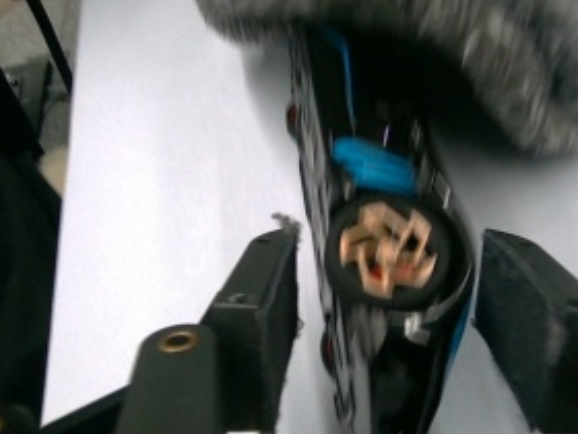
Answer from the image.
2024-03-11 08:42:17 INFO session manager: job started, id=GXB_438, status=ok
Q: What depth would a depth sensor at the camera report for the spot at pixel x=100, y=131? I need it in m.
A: 0.203
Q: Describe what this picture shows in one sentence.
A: A dark gripper is positioned around a black object with a round, spoked front part and blue accents, lying on a white surface near something grey and fuzzy.
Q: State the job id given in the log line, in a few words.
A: GXB_438
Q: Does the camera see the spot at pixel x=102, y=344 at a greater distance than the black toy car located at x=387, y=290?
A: yes
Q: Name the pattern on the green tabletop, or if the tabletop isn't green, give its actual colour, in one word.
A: White
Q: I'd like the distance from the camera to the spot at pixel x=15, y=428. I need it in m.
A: 0.054
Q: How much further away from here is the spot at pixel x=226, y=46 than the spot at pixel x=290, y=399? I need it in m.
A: 0.091
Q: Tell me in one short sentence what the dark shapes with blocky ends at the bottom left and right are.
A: They are the fingers of the gripper.
